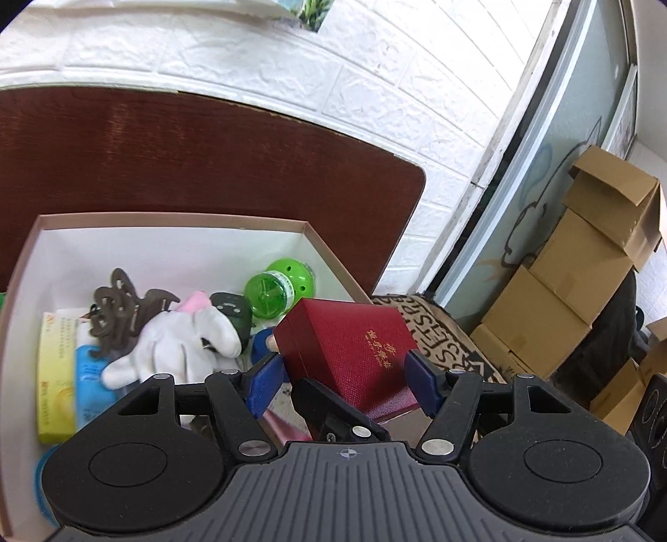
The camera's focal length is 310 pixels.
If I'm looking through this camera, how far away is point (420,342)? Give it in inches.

Around 18.5 in

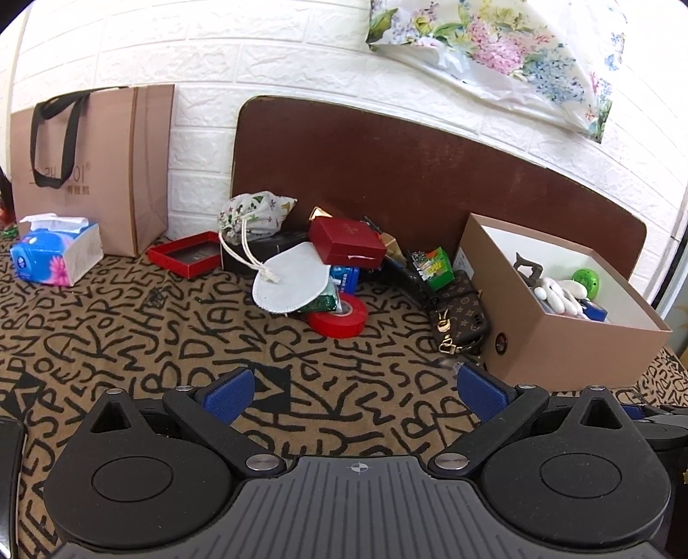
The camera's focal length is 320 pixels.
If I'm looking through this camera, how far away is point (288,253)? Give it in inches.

Around 15.3 in

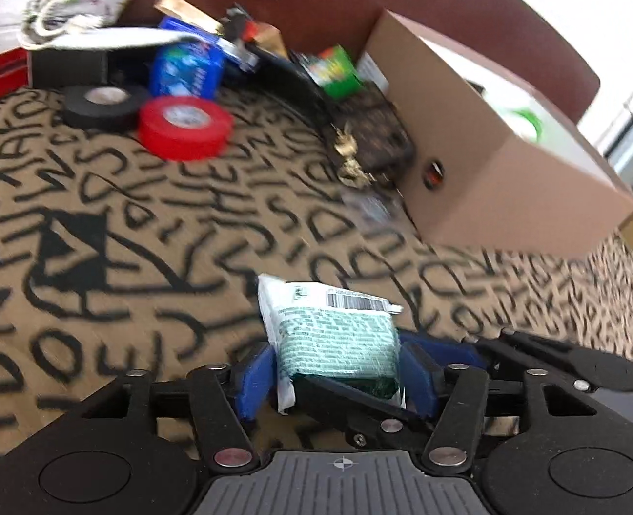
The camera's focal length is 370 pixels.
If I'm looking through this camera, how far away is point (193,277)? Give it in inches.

Around 7.2 in

